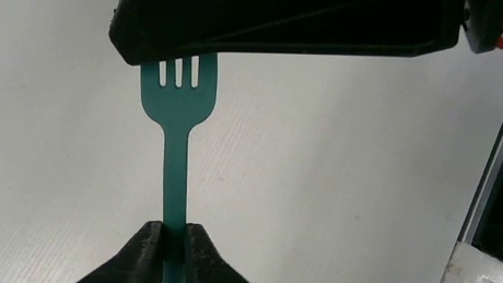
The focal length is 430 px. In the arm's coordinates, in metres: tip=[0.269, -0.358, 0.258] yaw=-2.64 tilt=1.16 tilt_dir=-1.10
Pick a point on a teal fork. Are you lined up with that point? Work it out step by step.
Teal fork: at (176, 122)
Where the gripper would land if it went straight down: (174, 232)
Error right in the image ≈ 0.000 m
Error up in the image ≈ 0.029 m
Image right, in the arm's axes = (cos(yaw), sin(yaw)) = (cos(-2.64), sin(-2.64)) = (-0.877, -0.481)
Image up, in the arm's axes = (-sin(yaw), cos(yaw)) = (0.481, -0.877)
Move = error right × image right + error up × image up = 0.000 × (-0.877, -0.481) + 0.029 × (0.481, -0.877) = (0.014, -0.025) m
Target = tip + move = (0.269, -0.358) + (0.014, -0.025) = (0.283, -0.383) m
Distance to move = √(0.014² + (-0.025)²) = 0.029 m
Lined up (within 0.02 m)? 0.029 ≥ 0.02, so no
